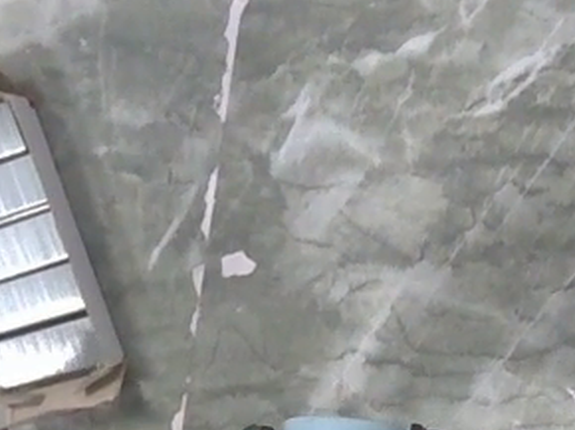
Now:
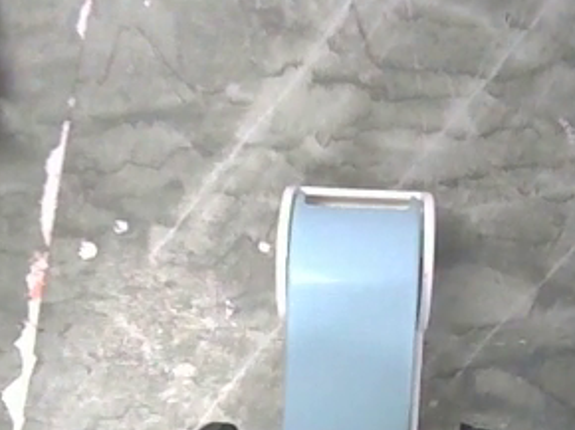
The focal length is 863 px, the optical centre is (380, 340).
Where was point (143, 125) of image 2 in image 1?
[241, 396]
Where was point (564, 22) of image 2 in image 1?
[563, 314]
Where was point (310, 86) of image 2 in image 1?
[364, 366]
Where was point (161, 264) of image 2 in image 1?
out of view
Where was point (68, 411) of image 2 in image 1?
out of view
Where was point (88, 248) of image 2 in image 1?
out of view
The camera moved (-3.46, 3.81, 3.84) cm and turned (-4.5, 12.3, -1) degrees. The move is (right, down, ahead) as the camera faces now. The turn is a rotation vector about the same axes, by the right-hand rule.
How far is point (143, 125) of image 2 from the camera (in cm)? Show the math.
In image 1: (241, 396)
Lens distortion: small
With the camera's turn undone = (241, 396) rotated by (4.5, -12.3, 1) degrees = (41, 325)
Parallax in y = 325 - 125 = 200 px
Pixels from centre = 325 - 340 = -15 px
Depth = (focal length * move down - pixels from centre * move ahead) / parallax = (863 * 3.81 - (-15) * 3.84) / 200 = (3288.03 - (-57.6)) / 200 = 3345.63 / 200 = 16.7 cm
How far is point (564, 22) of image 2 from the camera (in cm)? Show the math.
In image 1: (563, 314)
Lens distortion: small
With the camera's turn undone = (563, 314) rotated by (4.5, -12.3, 1) degrees = (376, 248)
Parallax in y = 248 - 22 = 226 px
Pixels from centre = 248 - 340 = -92 px
Depth = (focal length * move down - pixels from centre * move ahead) / parallax = (863 * 3.81 - (-92) * 3.84) / 226 = (3288.03 - (-353.28)) / 226 = 3641.31 / 226 = 16.1 cm
